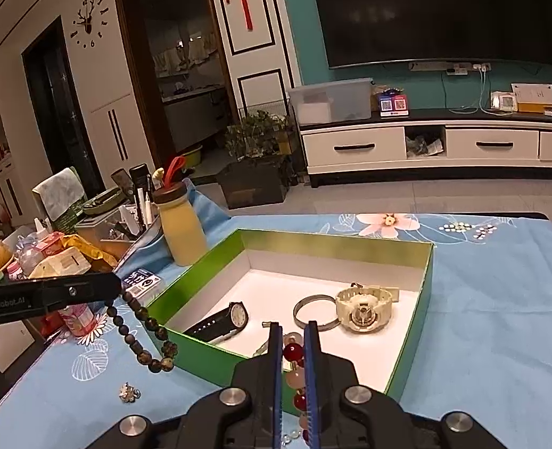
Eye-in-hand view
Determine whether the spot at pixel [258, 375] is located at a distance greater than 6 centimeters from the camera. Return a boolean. true
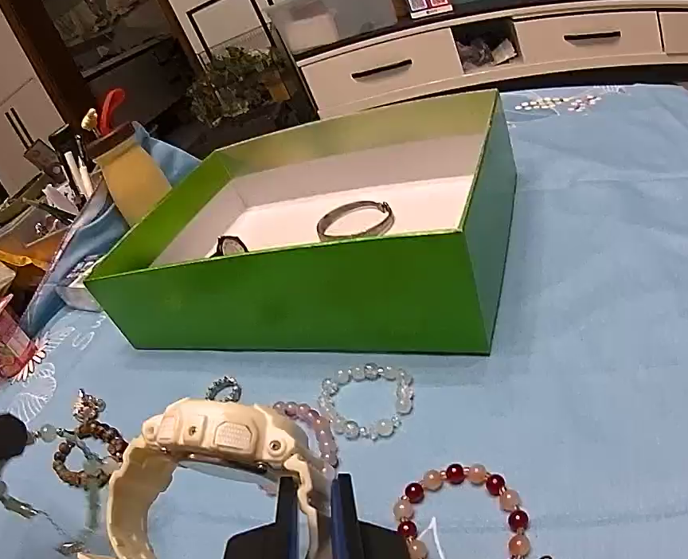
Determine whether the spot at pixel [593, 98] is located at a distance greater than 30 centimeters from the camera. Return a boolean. true
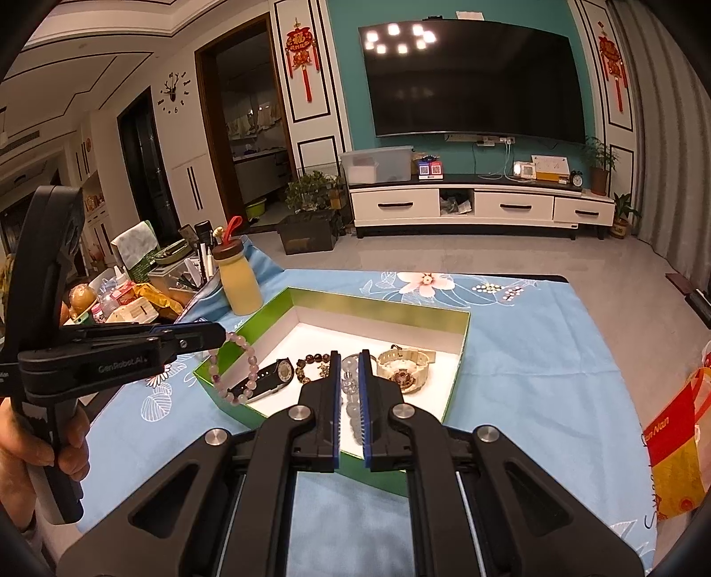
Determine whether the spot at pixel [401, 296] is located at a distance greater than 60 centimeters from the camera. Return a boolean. false
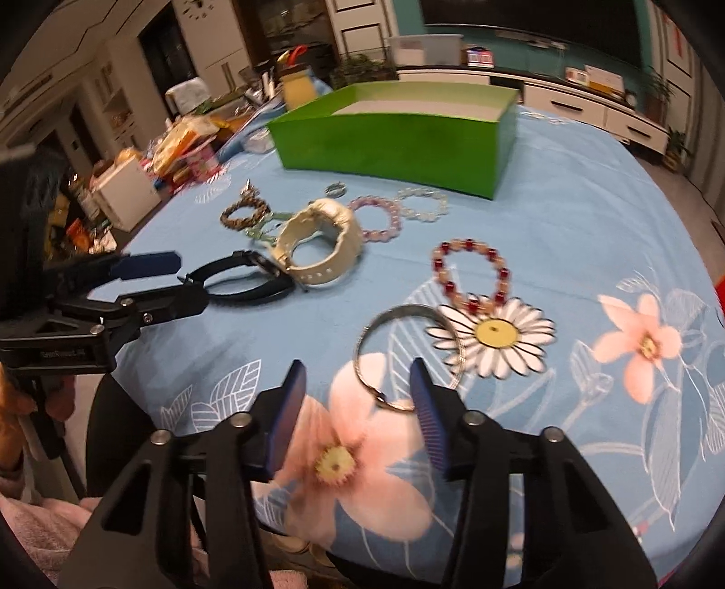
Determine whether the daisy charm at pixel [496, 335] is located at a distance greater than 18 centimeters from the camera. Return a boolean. false
